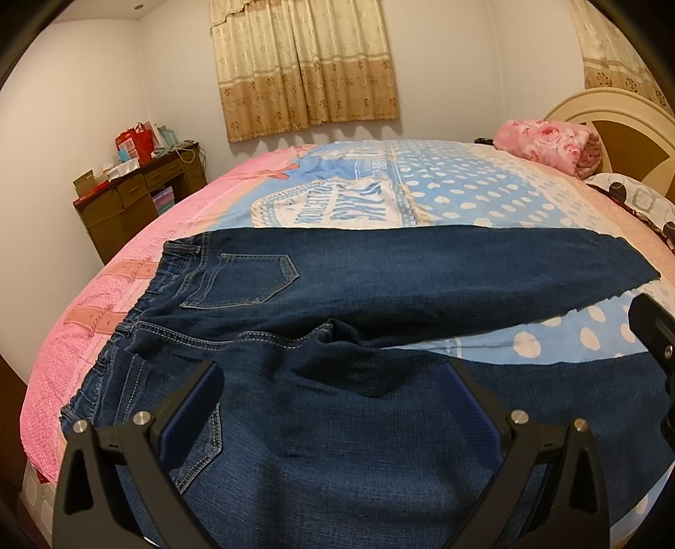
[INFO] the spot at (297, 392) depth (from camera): 17 centimeters.
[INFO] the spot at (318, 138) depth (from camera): 193 centimeters.
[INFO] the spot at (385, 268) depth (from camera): 30 centimeters.
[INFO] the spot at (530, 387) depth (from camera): 15 centimeters.
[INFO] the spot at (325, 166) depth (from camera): 72 centimeters.
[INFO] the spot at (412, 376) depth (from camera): 17 centimeters.
